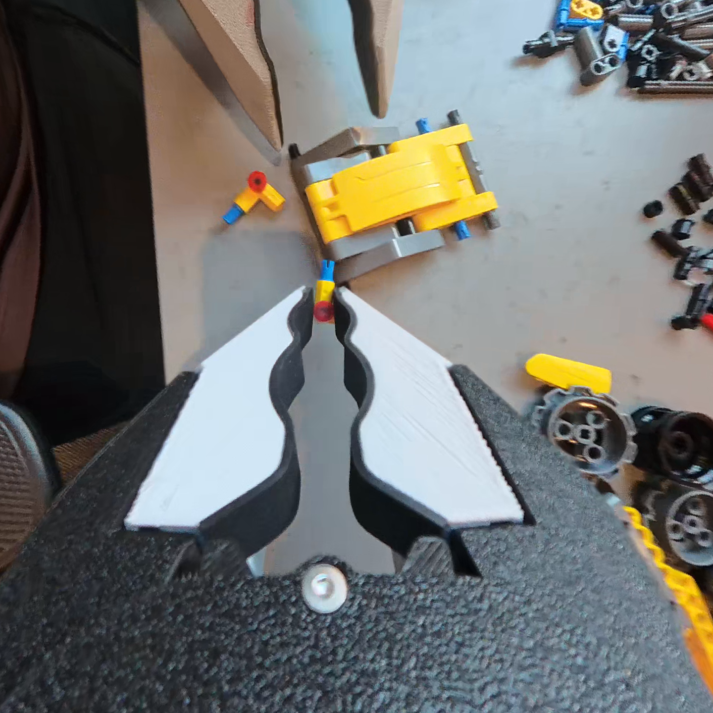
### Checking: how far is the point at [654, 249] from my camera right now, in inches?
~7.7 in

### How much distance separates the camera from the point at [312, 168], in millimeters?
~153 mm

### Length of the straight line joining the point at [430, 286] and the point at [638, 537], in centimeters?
~13.1 cm

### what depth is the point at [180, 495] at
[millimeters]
~67 mm

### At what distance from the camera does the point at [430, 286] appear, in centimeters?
~17.9 cm

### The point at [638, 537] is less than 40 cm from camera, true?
Yes

